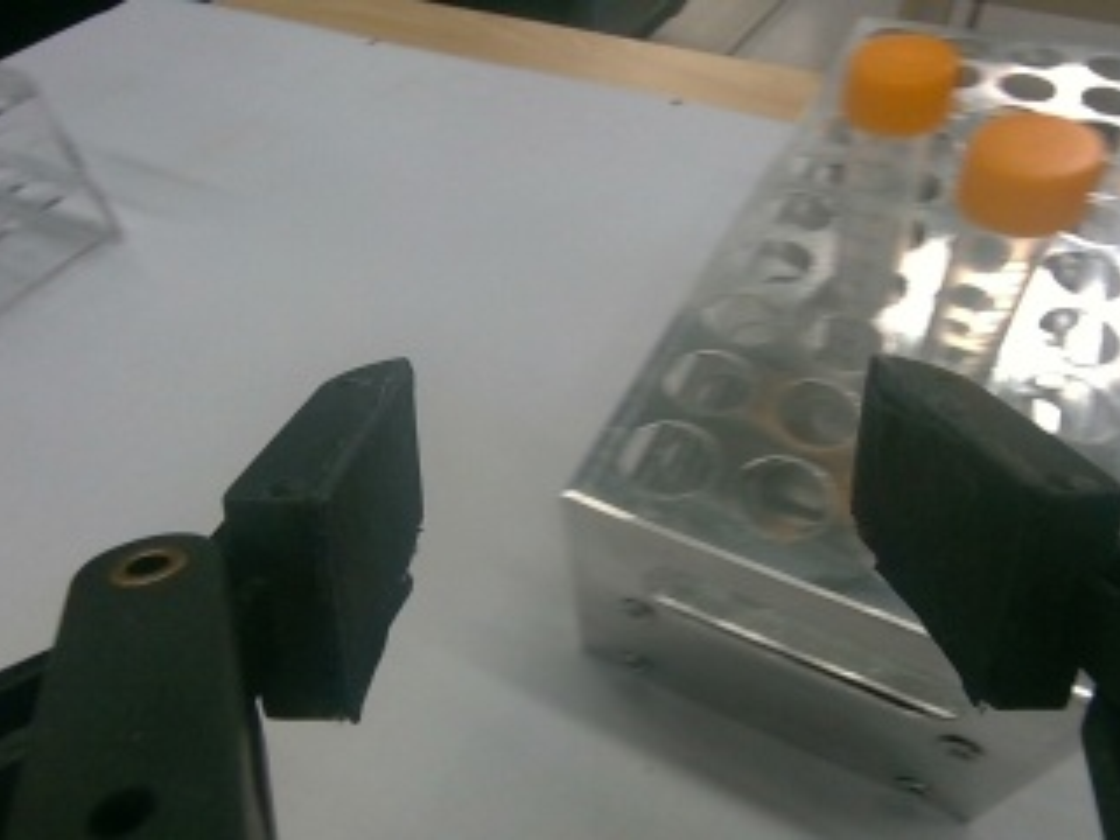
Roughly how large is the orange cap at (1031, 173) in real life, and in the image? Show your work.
Real size: about 2.0 cm
Endpoints: (1017, 232), (1046, 117)
Size in the image = sqrt((1046 - 1017)^2 + (232 - 117)^2) = 119 px
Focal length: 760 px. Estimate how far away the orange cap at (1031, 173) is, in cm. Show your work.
Distance = focal length * real size / size in the image = 760 * 2.0 / 119 = 12.8 cm
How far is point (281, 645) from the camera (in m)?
0.073
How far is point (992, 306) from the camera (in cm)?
17.8
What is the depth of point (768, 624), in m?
0.149
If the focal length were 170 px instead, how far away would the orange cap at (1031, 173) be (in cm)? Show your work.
Distance = focal length * real size / size in the image = 170 * 2.0 / 119 = 2.9 cm
